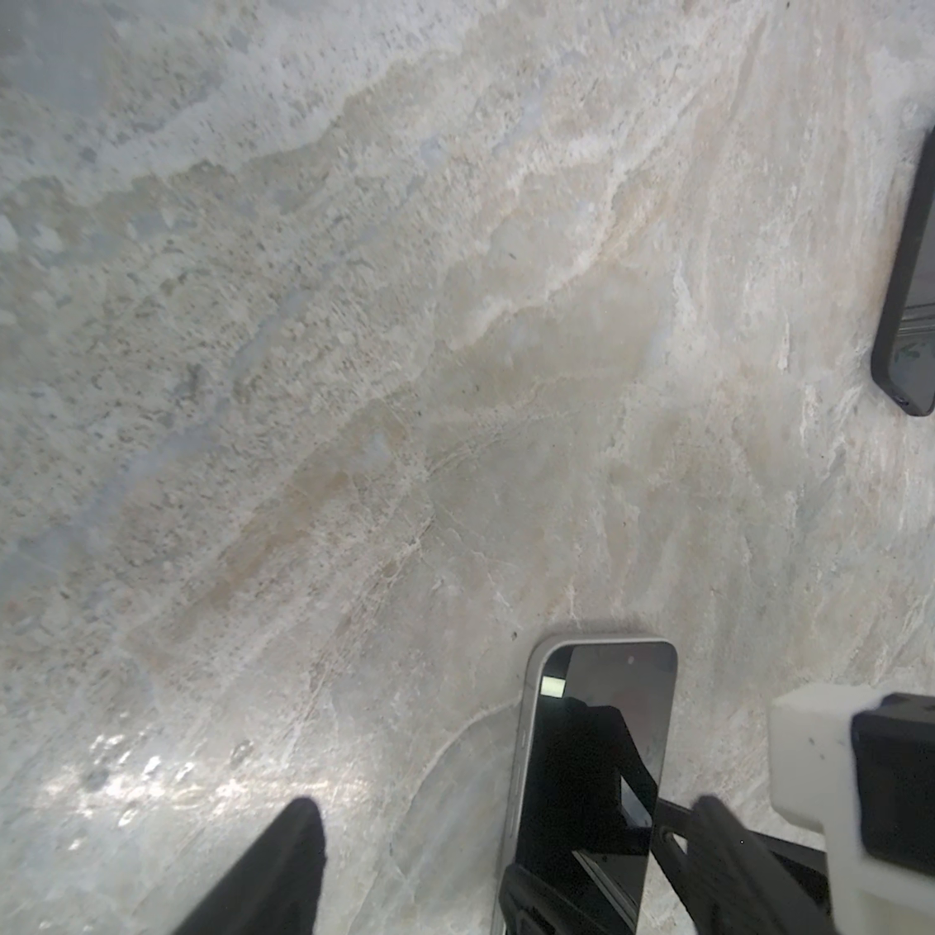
- Give the horizontal offset in the image from the fingertips to the phone at pixel (934, 259).
1: 25 centimetres to the right
2: 25 centimetres to the left
- 1
- 10 centimetres forward along the gripper axis — would that still leave it short of the phone at pixel (934, 259)?
1: Yes
2: No
- 1
